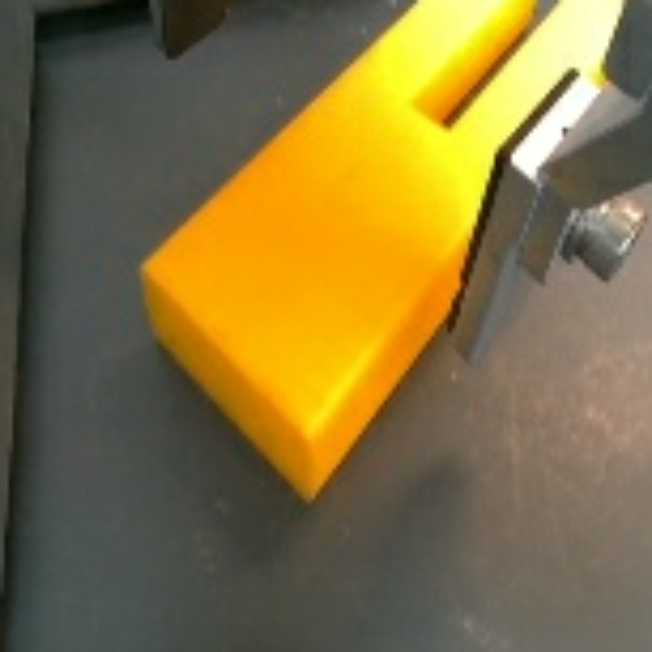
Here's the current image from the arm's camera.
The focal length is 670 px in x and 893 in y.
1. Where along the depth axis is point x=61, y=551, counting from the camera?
13.7 cm.
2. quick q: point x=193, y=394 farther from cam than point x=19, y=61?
No.
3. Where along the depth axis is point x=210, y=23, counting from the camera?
15.9 cm.
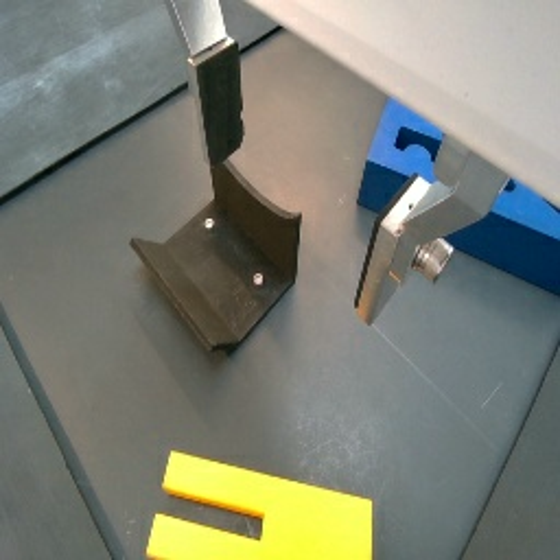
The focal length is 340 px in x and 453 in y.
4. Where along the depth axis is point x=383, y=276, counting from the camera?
12.4 cm.
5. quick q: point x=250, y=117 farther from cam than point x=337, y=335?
Yes.
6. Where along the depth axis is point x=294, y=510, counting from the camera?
23.8 cm.
